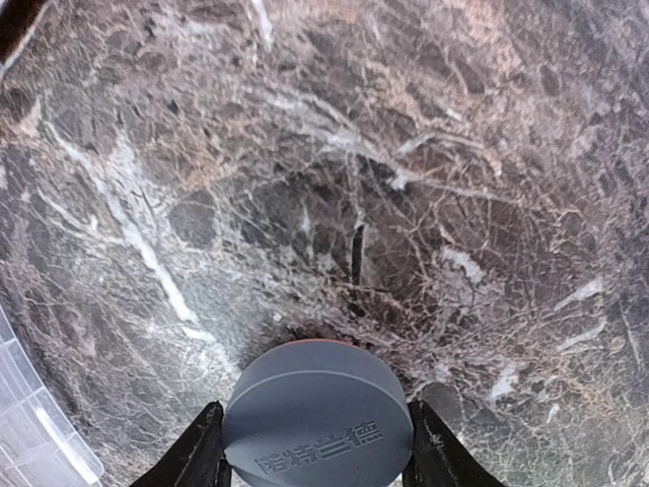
Q: Which one is closer to the lens, the grey cap located at x=316, y=402 or the spot at pixel x=175, y=371, in this image?
A: The grey cap located at x=316, y=402 sits closer.
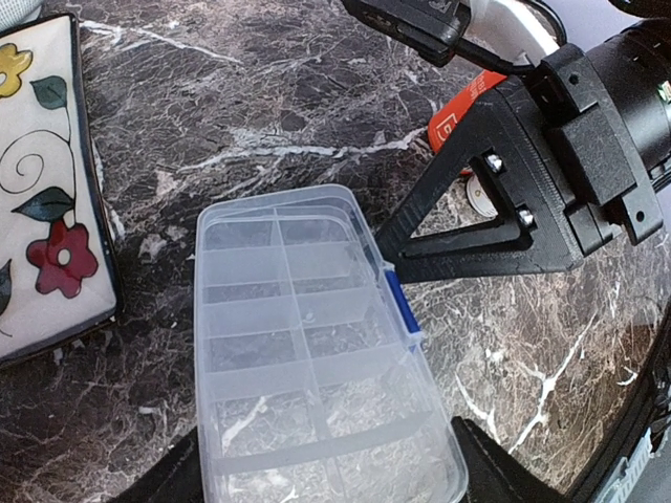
Q: Which one is closer to the lens, the flowered tray located at x=42, y=190 or the spot at pixel x=566, y=451, in this image?
A: The flowered tray located at x=42, y=190 sits closer.
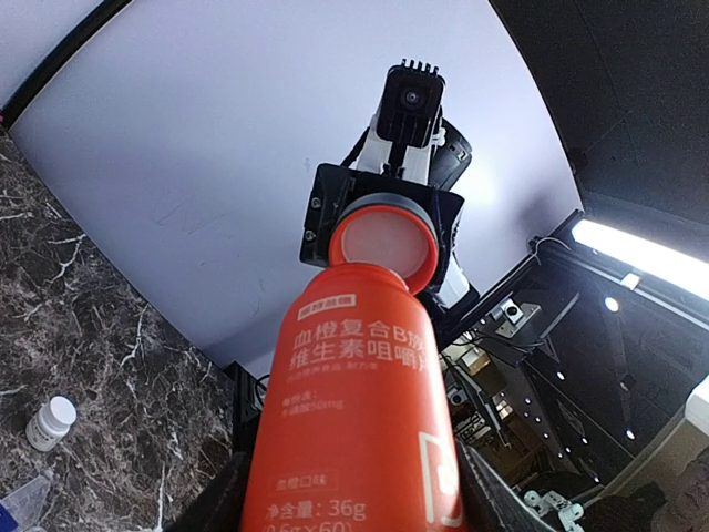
Q: Which one is closer to the lens, the spot at pixel x=418, y=306 or the grey cap located at x=382, y=201, in this image?
A: The spot at pixel x=418, y=306 sits closer.
